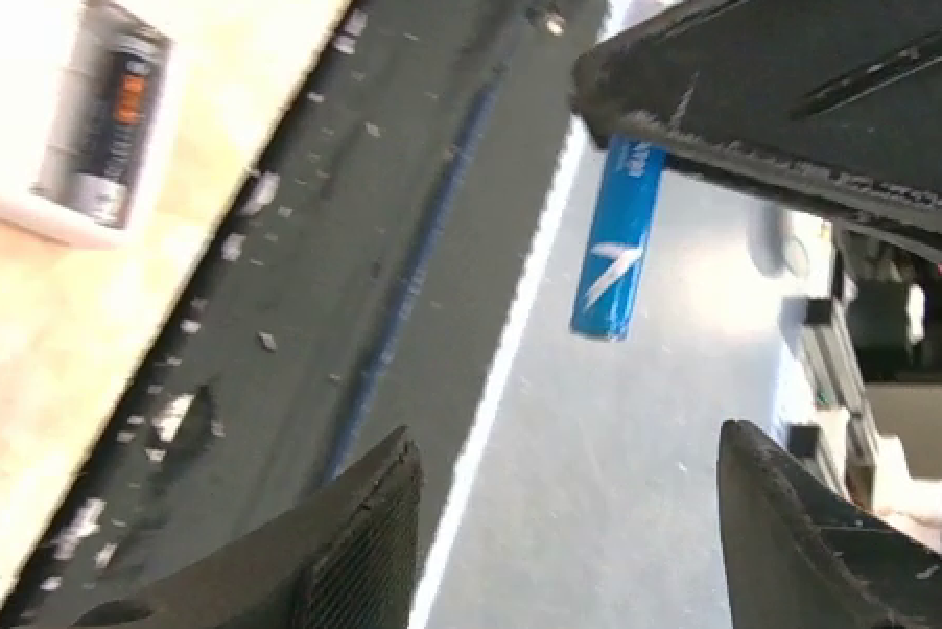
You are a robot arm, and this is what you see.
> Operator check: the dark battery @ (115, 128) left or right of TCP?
Left.
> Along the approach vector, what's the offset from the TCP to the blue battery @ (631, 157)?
Approx. 3.7 centimetres.
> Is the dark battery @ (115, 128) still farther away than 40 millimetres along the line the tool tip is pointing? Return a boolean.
True
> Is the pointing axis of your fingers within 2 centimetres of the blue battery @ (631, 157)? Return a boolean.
False
